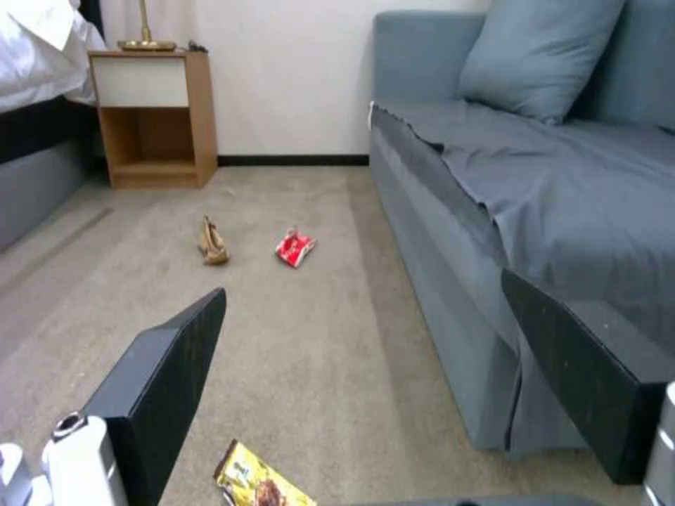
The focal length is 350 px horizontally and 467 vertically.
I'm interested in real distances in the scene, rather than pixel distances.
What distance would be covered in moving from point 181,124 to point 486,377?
1.72 m

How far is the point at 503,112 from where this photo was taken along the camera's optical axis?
3.963 ft

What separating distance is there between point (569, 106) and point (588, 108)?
12.4 centimetres

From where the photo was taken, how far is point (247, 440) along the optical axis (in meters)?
0.57

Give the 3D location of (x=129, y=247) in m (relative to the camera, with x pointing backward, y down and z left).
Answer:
(-1.105, -0.003, 0.668)

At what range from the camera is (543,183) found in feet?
1.68

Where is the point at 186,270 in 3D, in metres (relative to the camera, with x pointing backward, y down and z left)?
(-1.001, 0.048, 0.436)

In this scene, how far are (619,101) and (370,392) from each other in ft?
3.32

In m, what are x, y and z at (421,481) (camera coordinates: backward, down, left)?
(-0.518, 0.262, -0.126)

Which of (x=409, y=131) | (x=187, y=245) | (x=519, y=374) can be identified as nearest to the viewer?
(x=519, y=374)

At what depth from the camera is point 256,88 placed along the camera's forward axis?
5.794ft

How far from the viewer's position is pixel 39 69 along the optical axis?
1.14 m

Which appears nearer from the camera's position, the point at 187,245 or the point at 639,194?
the point at 639,194

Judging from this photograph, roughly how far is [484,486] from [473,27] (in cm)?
151.6

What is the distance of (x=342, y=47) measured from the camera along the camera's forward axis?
1729 millimetres

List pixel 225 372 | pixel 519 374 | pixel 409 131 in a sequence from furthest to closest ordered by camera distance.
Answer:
pixel 409 131 → pixel 225 372 → pixel 519 374

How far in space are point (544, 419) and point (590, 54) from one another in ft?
3.17

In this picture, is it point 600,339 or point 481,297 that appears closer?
point 600,339

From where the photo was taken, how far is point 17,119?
1135 millimetres

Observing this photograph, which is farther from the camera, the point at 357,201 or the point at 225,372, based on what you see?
the point at 357,201

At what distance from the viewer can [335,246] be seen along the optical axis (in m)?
1.14

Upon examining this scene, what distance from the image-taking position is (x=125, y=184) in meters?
1.56

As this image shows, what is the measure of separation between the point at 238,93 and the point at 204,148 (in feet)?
0.99
